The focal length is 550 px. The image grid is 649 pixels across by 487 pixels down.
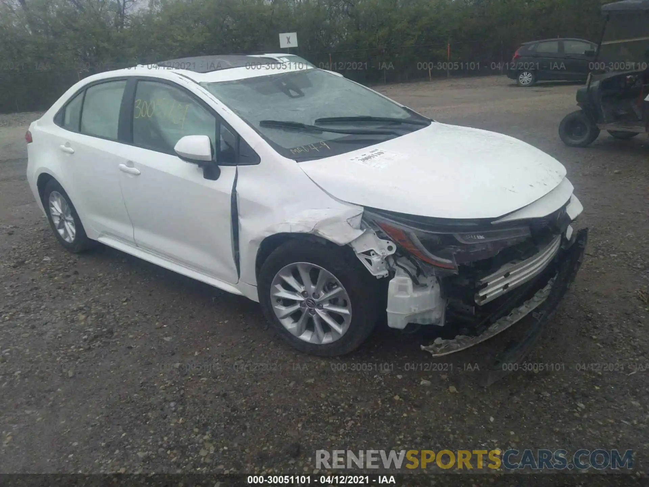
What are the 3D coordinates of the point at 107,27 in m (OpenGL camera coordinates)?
(-8.74, 8.67, -22.23)

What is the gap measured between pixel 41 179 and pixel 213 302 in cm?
226

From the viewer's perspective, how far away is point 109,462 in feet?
9.05

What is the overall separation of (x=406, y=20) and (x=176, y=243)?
896 inches

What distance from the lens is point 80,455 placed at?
2814 mm

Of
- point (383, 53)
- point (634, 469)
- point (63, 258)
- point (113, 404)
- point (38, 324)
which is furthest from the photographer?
point (383, 53)

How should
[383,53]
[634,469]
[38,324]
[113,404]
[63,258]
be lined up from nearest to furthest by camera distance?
[634,469]
[113,404]
[38,324]
[63,258]
[383,53]

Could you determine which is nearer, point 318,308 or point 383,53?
point 318,308

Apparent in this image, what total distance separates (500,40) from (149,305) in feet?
78.7

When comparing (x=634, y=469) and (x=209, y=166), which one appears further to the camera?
(x=209, y=166)

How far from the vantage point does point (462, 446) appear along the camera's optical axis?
2.73 m

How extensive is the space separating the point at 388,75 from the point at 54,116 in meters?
20.5

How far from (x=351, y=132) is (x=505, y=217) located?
1.28 metres

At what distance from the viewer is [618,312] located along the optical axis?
3766 millimetres

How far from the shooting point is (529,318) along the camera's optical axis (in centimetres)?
362

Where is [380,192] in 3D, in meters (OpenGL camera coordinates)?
(0.30, 0.27, -3.00)

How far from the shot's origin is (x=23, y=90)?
19.8 m

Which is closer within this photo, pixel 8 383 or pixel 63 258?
pixel 8 383

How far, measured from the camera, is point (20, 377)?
11.4 feet

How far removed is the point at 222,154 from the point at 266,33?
22153 millimetres

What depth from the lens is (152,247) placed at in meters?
4.15

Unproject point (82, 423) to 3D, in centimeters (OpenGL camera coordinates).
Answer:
(-133, -99, -304)

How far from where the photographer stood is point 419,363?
11.0 ft
